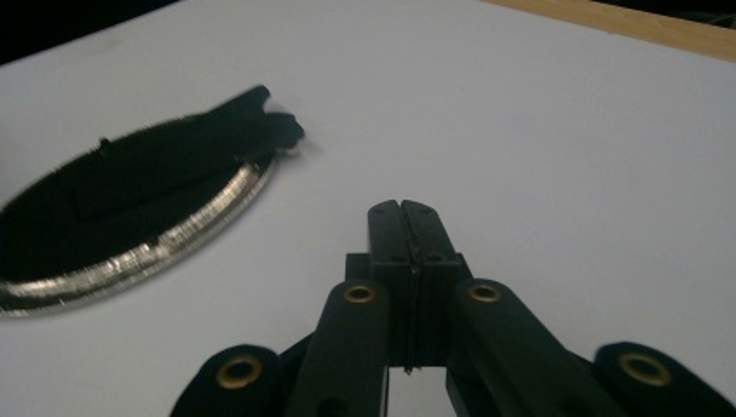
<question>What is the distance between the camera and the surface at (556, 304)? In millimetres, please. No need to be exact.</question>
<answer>156</answer>
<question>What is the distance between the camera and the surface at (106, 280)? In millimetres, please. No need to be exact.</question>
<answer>182</answer>
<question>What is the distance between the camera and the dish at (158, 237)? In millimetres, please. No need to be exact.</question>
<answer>188</answer>
